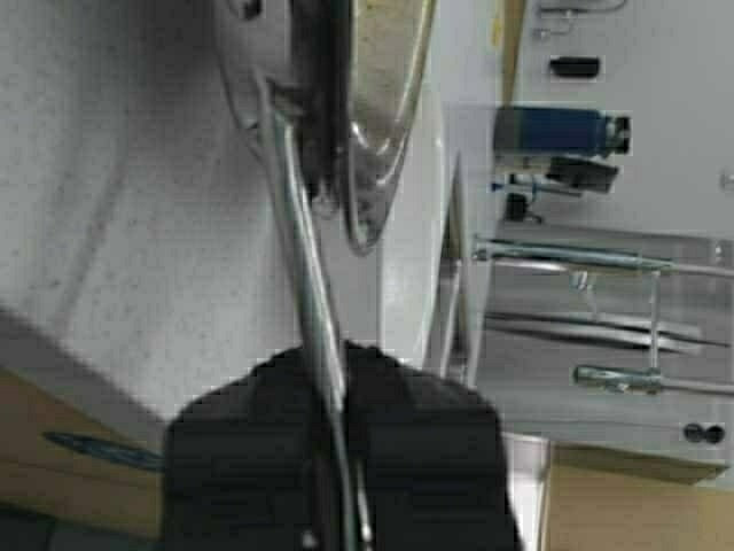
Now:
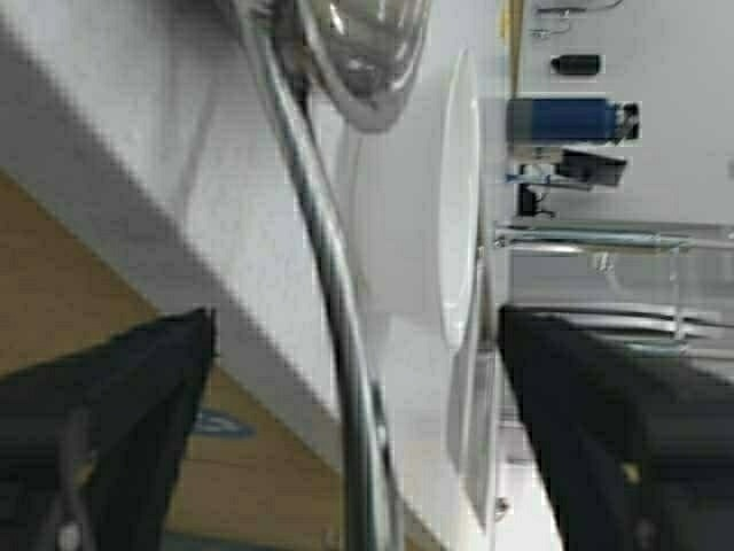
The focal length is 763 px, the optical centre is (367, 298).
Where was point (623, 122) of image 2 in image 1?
[613, 136]
